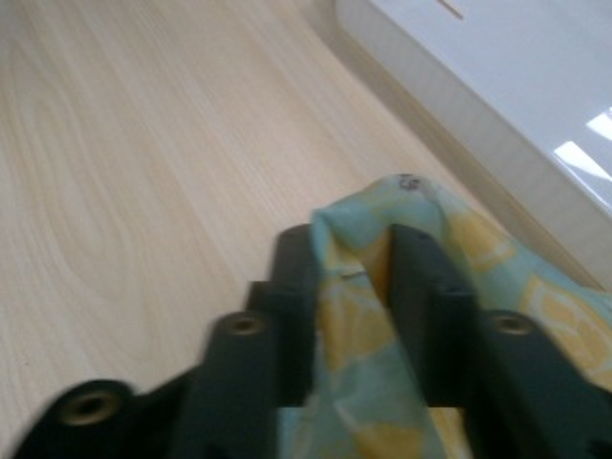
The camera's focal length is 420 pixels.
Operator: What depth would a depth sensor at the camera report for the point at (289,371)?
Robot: ~0.079 m
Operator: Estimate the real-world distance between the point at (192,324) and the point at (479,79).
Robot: ~0.202 m
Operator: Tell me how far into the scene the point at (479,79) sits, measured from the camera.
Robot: ~0.234 m
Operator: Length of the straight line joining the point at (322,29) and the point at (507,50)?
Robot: ~0.112 m
